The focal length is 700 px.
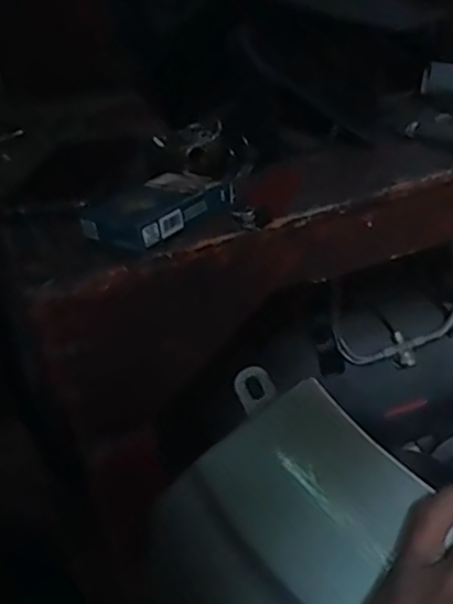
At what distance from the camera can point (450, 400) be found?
0.97m

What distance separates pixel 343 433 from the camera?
0.35 metres

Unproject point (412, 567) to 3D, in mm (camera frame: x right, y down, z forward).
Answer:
(77, 109, 293)

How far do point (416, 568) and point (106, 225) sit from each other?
0.25 m

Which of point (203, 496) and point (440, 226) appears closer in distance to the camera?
point (203, 496)

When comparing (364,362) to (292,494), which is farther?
(364,362)

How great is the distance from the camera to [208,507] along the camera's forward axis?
0.37 metres

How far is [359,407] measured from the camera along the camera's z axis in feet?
3.09

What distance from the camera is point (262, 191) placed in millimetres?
496

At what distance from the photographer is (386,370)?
94.0 cm

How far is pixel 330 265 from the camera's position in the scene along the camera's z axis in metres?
0.47

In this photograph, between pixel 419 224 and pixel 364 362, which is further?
pixel 364 362

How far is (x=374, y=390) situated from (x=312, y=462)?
24.06 inches

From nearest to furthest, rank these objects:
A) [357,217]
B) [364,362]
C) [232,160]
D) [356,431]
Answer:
1. [356,431]
2. [357,217]
3. [232,160]
4. [364,362]

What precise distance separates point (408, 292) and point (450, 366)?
119 millimetres

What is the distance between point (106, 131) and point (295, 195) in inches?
14.21

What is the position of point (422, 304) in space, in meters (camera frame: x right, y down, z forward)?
(0.265, 0.003, 0.944)

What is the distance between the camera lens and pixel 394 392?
94.6 centimetres

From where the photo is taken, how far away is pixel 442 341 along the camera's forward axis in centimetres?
95.5

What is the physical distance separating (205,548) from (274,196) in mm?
246

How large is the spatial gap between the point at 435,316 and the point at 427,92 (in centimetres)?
44.8

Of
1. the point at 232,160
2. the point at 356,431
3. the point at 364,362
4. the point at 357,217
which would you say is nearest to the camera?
the point at 356,431

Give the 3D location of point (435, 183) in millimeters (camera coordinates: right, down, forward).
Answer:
(140, -79, 465)
